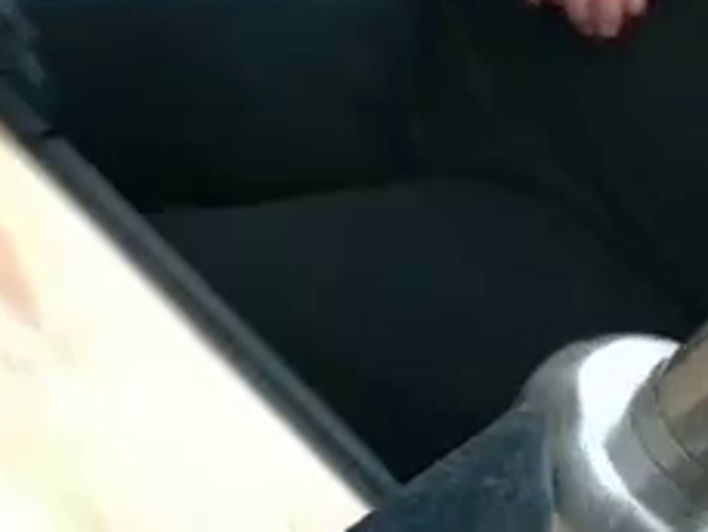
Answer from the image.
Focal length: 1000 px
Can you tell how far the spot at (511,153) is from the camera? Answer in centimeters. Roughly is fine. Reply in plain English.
Its depth is about 58cm.
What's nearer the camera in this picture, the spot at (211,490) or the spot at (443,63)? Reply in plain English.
Going with the spot at (211,490).
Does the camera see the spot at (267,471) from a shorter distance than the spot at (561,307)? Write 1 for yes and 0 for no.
1
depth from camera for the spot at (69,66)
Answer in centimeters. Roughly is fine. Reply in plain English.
Estimated at 49cm.
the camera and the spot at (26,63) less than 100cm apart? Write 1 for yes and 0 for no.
1
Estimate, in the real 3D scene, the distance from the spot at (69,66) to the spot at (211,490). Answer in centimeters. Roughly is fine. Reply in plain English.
It's about 21cm.
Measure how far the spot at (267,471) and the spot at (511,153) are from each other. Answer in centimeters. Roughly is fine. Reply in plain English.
Roughly 26cm.
